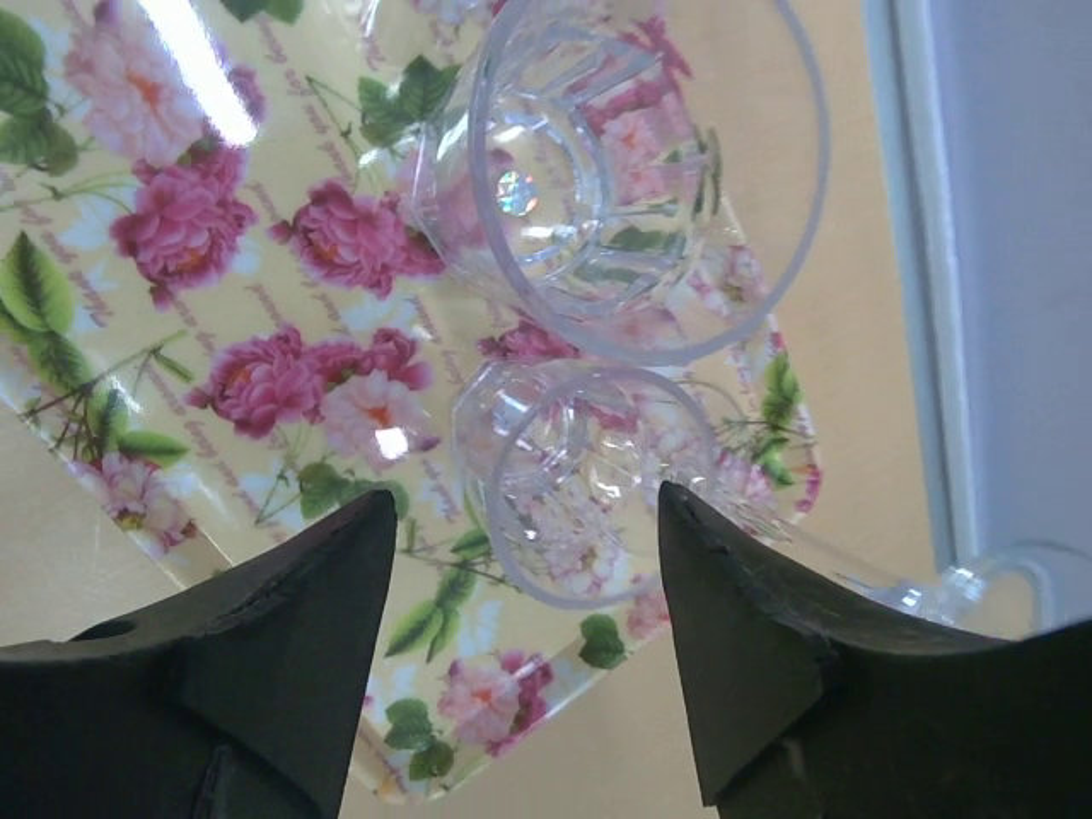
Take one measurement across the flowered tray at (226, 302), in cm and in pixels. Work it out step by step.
True span ≈ 13.3 cm
Edge pixels: (51, 445), (512, 315)
Span in pixels = sqrt((512 - 51)^2 + (445 - 315)^2) = 479 px
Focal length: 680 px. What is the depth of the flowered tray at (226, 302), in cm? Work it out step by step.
Depth = focal length * true span / span in pixels = 680 * 13.3 / 479 = 18.9 cm
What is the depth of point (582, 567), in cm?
25.8
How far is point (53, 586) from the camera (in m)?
0.193
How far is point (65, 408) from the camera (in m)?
0.177
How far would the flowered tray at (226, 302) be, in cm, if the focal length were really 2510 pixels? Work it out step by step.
Depth = focal length * true span / span in pixels = 2510 * 13.3 / 479 = 69.7 cm
